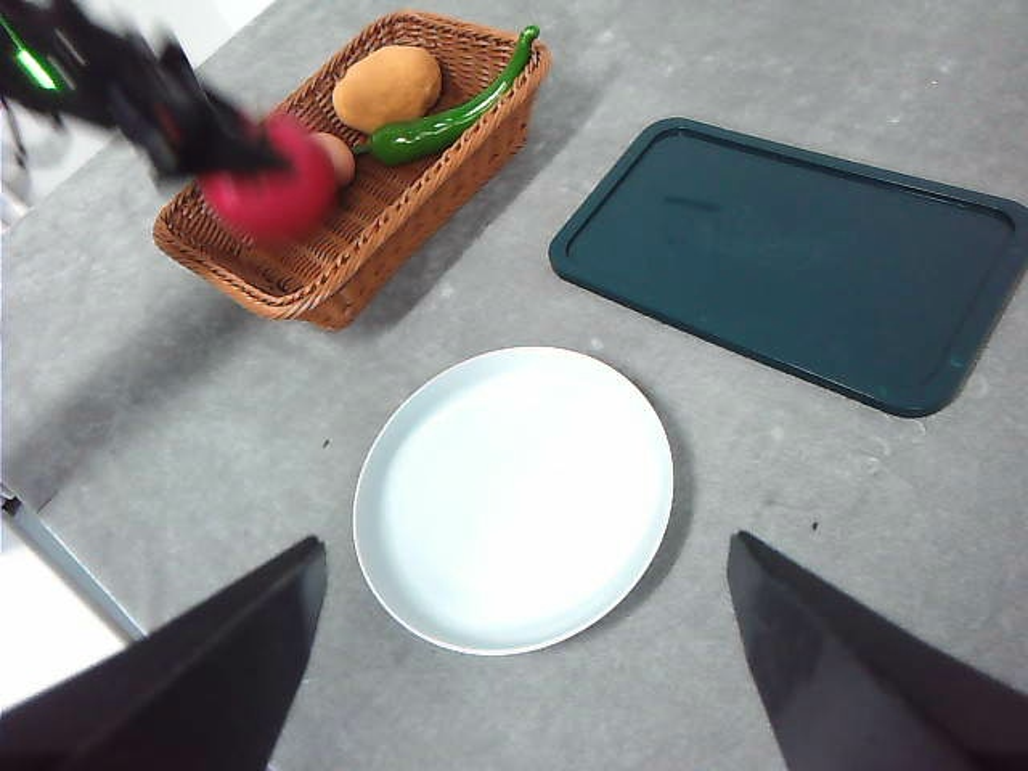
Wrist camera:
Prompt: Sanity check: how long is the orange-yellow oval fruit at 386,89 really?
Response: 9.1 cm

Prompt: Am I right that the orange-yellow oval fruit at 386,89 is wider than 10 cm?
Response: no

Prompt: How far off is the green pepper at 455,110 from whoever took this picture?
Response: 55.7 cm

Prompt: How far into the scene is the orange-yellow oval fruit at 386,89, counting from the camera?
Response: 57.5 cm

